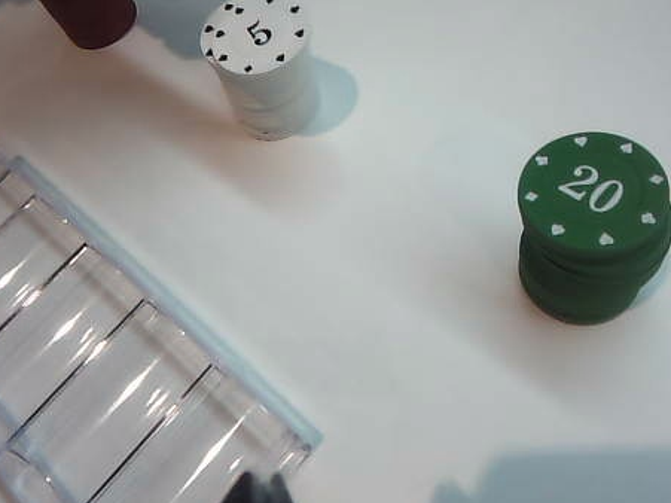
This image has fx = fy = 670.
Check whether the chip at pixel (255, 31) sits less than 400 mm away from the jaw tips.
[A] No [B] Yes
[B]
